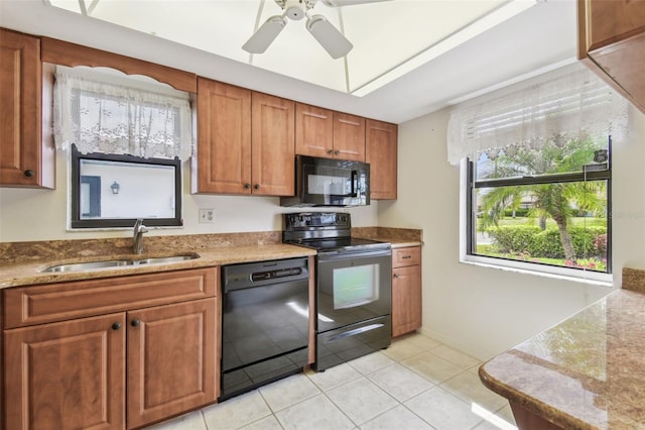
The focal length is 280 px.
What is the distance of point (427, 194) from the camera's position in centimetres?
270

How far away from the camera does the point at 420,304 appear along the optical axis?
2.75 metres

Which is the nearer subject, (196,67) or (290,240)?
(196,67)

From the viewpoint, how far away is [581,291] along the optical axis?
68.9 inches

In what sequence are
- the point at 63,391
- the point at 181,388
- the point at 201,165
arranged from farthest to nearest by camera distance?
the point at 201,165, the point at 181,388, the point at 63,391

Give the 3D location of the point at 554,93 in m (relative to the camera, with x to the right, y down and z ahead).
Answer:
(1.52, -0.79, 1.82)

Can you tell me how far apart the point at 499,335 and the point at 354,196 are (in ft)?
5.22

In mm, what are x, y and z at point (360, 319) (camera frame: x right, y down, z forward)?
(315, 870, 2320)

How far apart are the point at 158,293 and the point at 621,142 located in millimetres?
2760

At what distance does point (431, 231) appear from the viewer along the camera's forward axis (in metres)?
2.66

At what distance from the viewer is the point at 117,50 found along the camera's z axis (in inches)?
64.5

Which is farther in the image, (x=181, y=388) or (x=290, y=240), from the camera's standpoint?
(x=290, y=240)

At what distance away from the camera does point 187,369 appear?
163 cm

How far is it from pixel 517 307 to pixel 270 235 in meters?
2.02

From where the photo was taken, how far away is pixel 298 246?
2.30 m

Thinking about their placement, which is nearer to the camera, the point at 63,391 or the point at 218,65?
the point at 63,391

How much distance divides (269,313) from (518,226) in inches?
78.5

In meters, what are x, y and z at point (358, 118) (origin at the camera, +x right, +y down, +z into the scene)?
(0.35, -0.94, 2.73)

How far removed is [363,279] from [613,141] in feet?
5.98

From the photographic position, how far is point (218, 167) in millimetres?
2023

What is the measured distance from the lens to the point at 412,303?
269cm

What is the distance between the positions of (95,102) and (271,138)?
3.74 ft

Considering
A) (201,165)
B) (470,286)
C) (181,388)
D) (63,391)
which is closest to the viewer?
(63,391)
